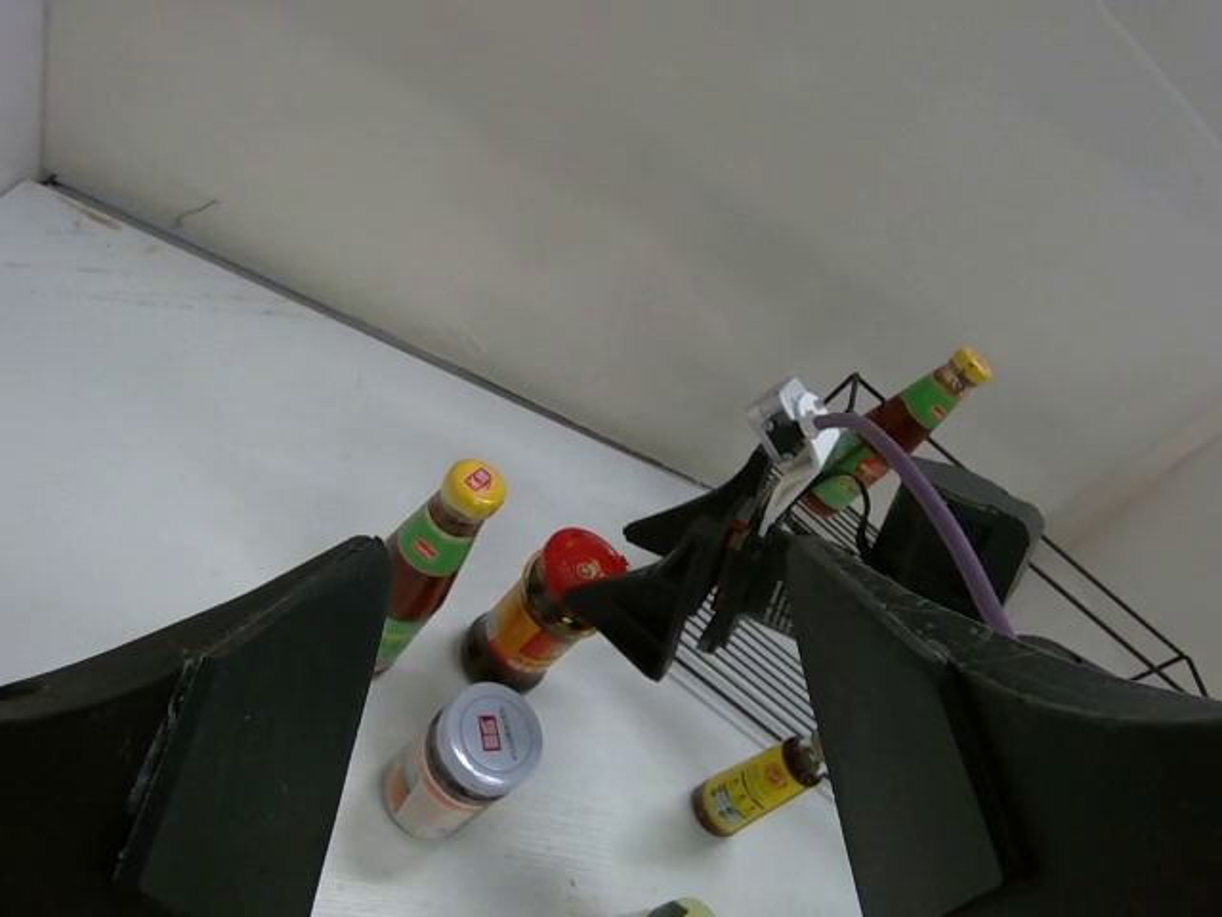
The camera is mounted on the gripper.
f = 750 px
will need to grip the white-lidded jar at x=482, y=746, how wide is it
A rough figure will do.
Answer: 55 millimetres.
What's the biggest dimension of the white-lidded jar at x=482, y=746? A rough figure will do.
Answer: 106 millimetres.
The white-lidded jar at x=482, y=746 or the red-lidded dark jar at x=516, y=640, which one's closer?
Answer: The white-lidded jar.
